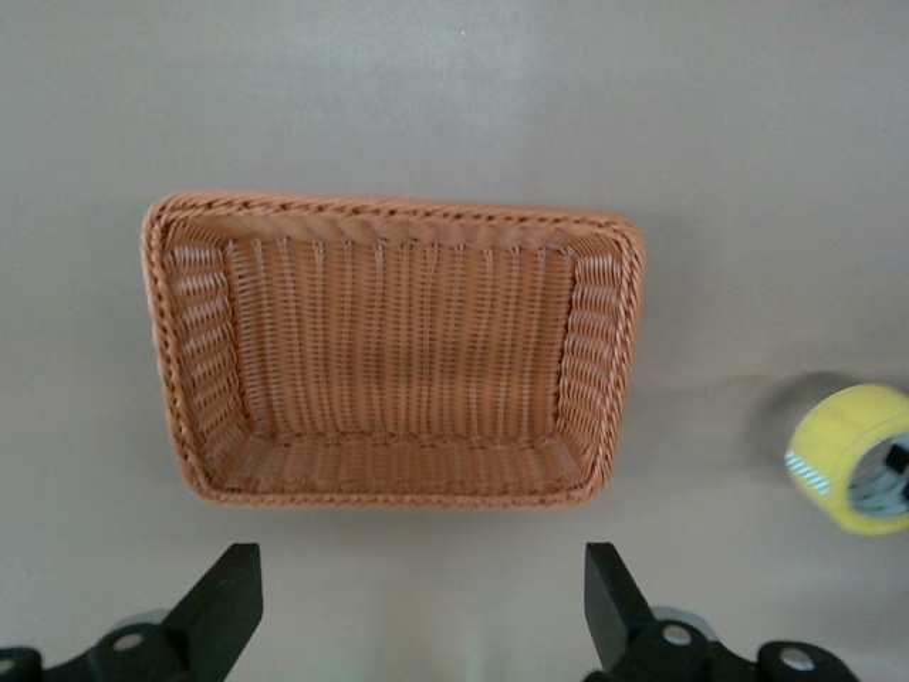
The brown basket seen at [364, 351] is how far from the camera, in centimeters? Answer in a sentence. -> The z-distance from the camera to the brown basket seen at [364, 351] is 45.8 cm.
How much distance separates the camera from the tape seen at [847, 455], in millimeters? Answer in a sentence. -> From the viewpoint of this photo, the tape seen at [847, 455] is 429 mm away.
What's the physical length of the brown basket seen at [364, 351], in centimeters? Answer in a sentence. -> The true length of the brown basket seen at [364, 351], not its pixel size, is 34.2 cm.
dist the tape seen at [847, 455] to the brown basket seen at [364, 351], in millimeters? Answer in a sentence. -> The 3D distance between the tape seen at [847, 455] and the brown basket seen at [364, 351] comes to 394 mm.
